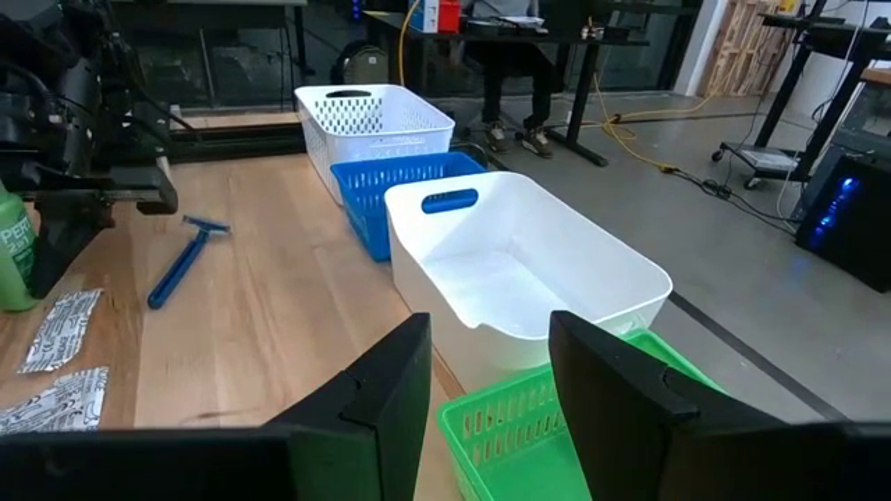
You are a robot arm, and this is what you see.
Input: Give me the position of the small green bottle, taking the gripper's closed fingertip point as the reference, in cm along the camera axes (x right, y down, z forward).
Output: (-31.8, -3.3, 20.5)
